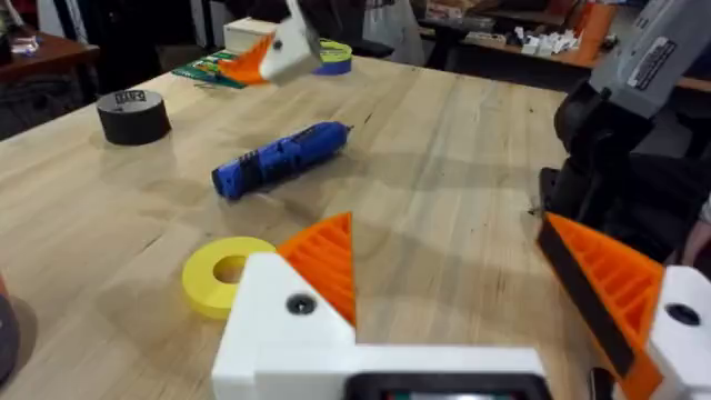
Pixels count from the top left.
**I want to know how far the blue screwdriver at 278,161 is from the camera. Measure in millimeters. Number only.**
497

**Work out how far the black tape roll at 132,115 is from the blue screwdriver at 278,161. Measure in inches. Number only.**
8.5

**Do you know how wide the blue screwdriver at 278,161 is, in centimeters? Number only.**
4.9

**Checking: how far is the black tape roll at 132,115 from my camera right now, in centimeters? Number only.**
53.9

